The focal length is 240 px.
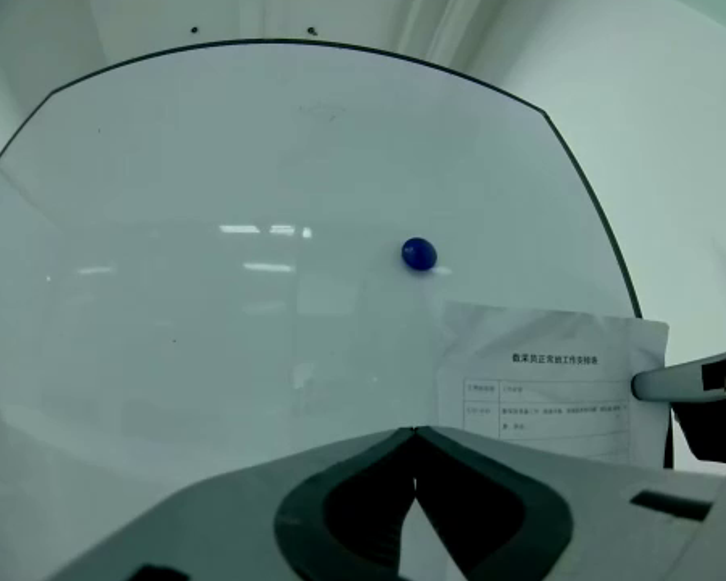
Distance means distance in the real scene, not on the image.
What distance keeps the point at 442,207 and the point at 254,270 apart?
0.589ft

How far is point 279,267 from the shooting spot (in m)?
0.183

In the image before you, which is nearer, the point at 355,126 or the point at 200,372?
the point at 200,372

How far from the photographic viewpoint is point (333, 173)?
0.226 meters

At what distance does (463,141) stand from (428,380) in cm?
30.8

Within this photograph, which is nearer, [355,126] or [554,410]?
[554,410]

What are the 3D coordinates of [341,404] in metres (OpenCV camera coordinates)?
(-0.016, 0.073, 0.149)

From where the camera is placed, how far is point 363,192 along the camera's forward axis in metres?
0.221

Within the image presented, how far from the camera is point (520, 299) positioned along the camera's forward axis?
198 millimetres

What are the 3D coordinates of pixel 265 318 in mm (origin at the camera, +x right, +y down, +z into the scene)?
(-68, 19, 166)

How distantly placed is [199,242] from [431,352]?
7.87 inches

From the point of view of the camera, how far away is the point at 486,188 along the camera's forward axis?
0.254m

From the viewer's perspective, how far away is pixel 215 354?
0.153 m

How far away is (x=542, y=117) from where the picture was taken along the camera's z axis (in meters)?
0.402

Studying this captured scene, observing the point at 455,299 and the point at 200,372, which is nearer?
the point at 200,372

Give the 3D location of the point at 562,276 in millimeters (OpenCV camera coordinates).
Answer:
(224, -20, 221)

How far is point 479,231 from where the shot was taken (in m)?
0.224

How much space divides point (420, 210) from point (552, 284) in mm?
164

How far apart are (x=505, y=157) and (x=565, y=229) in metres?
0.135

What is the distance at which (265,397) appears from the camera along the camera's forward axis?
14.6 cm

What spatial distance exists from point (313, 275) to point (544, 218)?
28.7 cm
